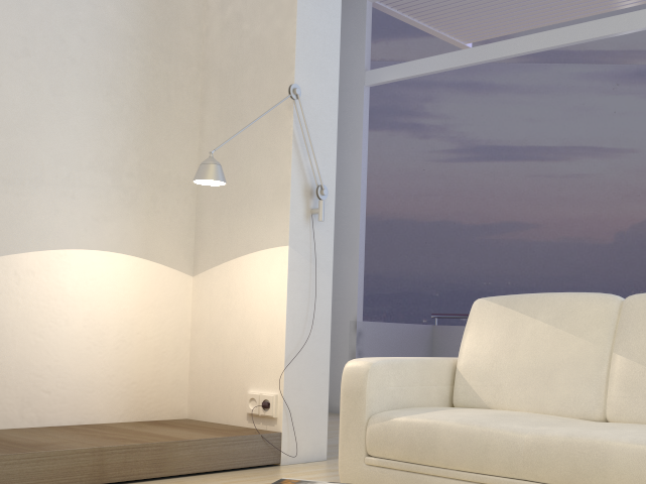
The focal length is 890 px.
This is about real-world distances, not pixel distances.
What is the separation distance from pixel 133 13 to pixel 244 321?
1.71 meters

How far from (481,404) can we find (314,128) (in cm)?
174

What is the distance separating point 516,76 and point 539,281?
2491 mm

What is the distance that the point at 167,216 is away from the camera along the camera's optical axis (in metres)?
4.78

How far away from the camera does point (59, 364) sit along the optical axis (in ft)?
13.9

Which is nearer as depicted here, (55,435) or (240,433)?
(55,435)

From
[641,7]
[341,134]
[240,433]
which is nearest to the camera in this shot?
[240,433]

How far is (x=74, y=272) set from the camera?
431 centimetres

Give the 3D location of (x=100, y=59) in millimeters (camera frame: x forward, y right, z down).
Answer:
(4493, -1127, -920)

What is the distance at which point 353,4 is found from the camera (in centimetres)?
775

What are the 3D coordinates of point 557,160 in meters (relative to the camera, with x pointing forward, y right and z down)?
(10.95, 2.79, -0.96)

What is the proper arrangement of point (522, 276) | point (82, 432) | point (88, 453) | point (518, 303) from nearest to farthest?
point (88, 453) → point (518, 303) → point (82, 432) → point (522, 276)

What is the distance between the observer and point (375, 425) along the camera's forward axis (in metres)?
3.31

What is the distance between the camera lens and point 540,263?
10.8 m

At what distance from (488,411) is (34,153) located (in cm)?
239

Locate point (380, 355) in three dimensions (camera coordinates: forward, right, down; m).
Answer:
(7.61, 0.48, 0.96)

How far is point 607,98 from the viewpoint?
434 inches

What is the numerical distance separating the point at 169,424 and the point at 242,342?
561 millimetres

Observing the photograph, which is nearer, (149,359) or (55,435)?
(55,435)

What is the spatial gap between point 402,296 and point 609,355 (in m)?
7.38

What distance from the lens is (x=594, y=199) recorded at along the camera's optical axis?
1091 centimetres

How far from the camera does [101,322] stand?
442 cm

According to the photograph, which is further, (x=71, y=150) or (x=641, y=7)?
(x=641, y=7)
